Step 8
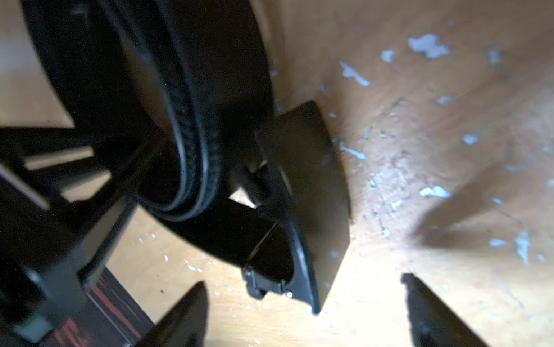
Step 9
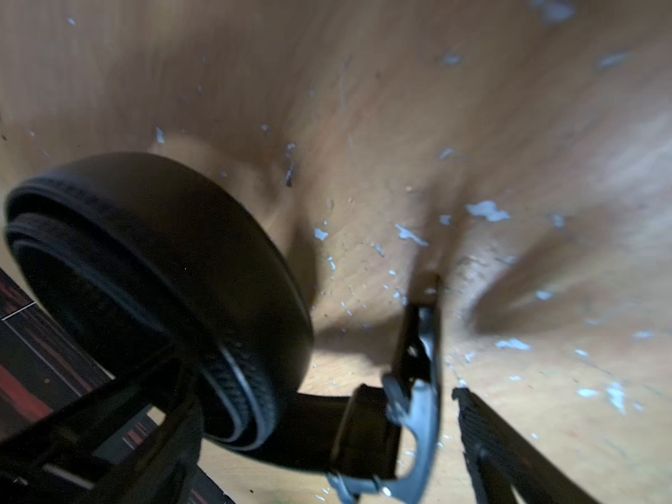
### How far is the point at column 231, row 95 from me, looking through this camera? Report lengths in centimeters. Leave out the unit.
10.5

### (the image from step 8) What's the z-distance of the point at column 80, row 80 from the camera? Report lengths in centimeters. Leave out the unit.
13.5

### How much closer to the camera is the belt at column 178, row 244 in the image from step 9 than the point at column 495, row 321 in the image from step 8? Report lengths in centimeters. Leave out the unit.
2.5

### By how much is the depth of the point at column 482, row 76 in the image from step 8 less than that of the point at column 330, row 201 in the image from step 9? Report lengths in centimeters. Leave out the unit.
4.5

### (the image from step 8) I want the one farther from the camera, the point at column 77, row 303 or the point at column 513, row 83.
point at column 77, row 303

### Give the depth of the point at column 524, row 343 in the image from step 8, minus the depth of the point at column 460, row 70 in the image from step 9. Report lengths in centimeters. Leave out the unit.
2.2

